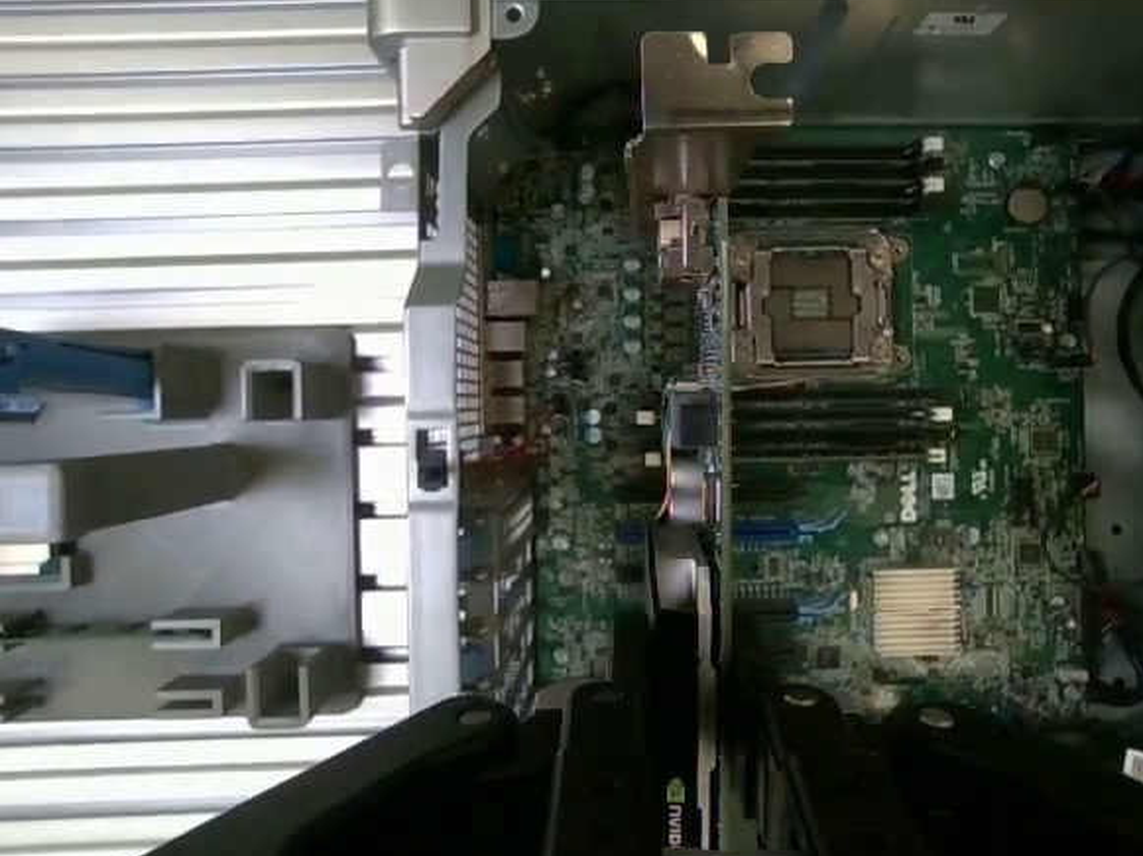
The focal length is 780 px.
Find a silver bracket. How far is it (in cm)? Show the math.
Position in the image: (429, 10)
Edges: (370, 37), (490, 37)
Apparent size = 490 - 370 = 120 px
Physical size ≈ 4.0 cm
Depth = focal length * physical size / apparent size = 780 * 4.0 / 120 = 26.0 cm
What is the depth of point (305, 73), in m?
0.42
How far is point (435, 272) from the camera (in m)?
0.26
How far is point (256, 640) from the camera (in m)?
0.41
